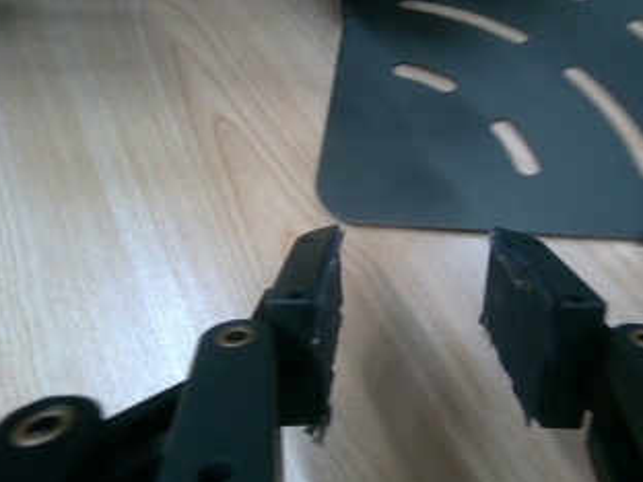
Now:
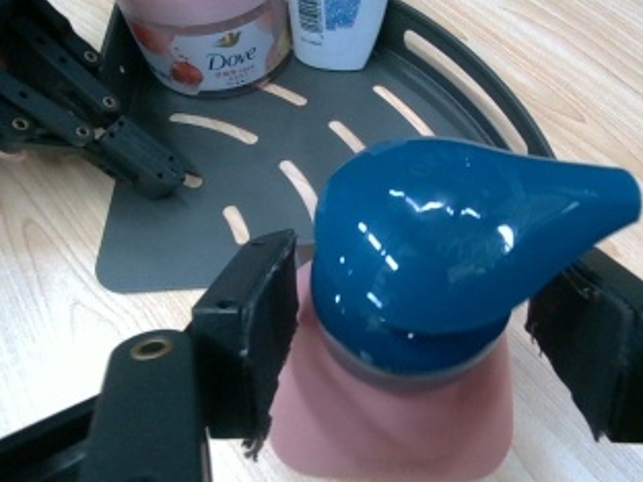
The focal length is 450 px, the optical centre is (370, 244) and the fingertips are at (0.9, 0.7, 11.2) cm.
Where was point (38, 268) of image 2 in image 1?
[234, 180]
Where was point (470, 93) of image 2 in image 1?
out of view
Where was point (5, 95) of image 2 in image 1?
out of view
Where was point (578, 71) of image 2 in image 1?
out of view
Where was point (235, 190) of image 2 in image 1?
[508, 101]
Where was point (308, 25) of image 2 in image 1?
out of view
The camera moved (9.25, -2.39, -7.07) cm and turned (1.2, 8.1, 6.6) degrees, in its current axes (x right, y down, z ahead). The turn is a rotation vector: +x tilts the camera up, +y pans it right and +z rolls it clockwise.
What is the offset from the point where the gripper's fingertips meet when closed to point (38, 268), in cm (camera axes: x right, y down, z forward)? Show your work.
Match in image 1: (234, 180)
Lens distortion: small
Corrected for the turn = (234, 180) rotated by (-1.2, -8.1, -6.6) degrees = (155, 207)
Shift in x = 155 - 38 = 117 px
Pixels from centre = 155 - 370 = -215 px
Depth = (focal length × move right - pixels from centre × move ahead) / shift = (450 × 9.25 - (-215) × (-7.07)) / 117 = (4162.5 - 1520.05) / 117 = 2642.45 / 117 = 22.6 cm
Right of the camera ≈ -16.9 cm
Down from the camera ≈ 1.2 cm
Offset = (right, down, depth) - fingertips = (-16.9, 1.2, 22.6) - (0.9, 0.7, 11.2) = (-17.8, 0.5, 11.4) cm
Would closing now pinch that exact spot? no
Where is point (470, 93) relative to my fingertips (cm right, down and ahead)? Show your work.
Match in image 1: out of view, so can't triangulate
Depth by eye ≈ 27.1 cm
Right of the camera = (x - centre x) × depth / focal length = (470 - 370) × 27.1 / 450 = 6.0 cm
Down from the camera = (y - centre y) × depth / focal length = (93 - 244) × 27.1 / 450 = -9.1 cm
Offset = (right, down, depth) - fingertips = (6.0, -9.1, 27.1) - (0.9, 0.7, 11.2) = (5.1, -9.8, 15.9) cm
Would closing now pinch that exact spot? no
